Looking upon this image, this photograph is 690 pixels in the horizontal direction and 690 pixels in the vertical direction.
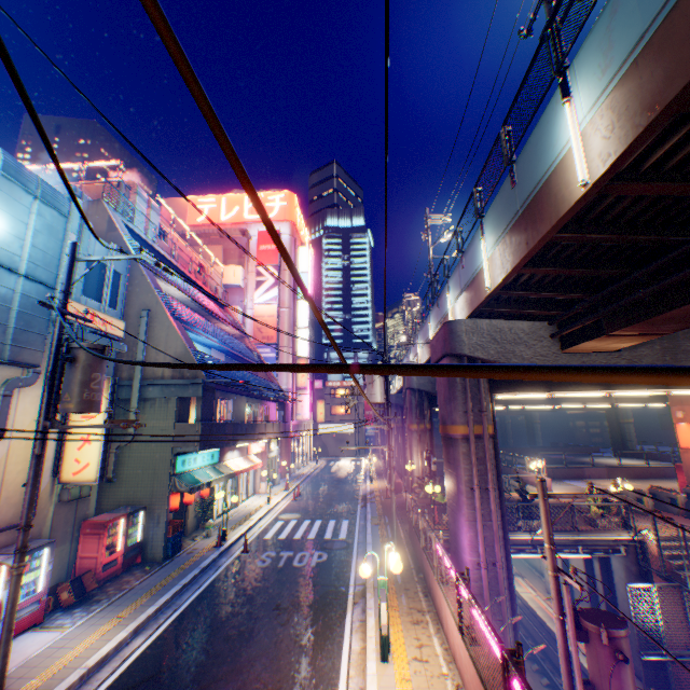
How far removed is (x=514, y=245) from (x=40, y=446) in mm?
12562

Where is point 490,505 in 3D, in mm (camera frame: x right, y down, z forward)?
(5313, 5866, 12641)

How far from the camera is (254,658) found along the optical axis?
27.2 ft

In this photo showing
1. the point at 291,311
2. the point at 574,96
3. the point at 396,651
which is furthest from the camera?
the point at 291,311

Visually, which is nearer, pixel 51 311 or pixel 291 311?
pixel 51 311

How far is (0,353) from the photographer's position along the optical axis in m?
9.16

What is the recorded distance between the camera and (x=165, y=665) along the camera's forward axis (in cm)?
808

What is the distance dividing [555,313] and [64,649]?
1759cm

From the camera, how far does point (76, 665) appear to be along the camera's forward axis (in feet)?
25.7

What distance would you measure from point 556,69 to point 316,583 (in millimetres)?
15619

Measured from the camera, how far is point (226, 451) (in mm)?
20328

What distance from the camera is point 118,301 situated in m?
14.3

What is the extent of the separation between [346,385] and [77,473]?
51449mm

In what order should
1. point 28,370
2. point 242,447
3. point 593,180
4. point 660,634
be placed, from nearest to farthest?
point 593,180 < point 28,370 < point 660,634 < point 242,447

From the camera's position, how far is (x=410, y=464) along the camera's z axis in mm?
25594

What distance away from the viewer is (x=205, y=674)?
7773 millimetres

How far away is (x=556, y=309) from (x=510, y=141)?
21.7 feet

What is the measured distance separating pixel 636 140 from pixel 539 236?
286cm

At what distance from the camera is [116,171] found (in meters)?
60.7

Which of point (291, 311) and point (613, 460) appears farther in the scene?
point (613, 460)

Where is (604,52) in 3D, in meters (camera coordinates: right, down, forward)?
(4.27, -4.82, 5.68)

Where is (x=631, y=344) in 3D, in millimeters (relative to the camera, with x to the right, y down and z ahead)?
(10319, -19, 12438)

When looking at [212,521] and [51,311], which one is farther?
[212,521]
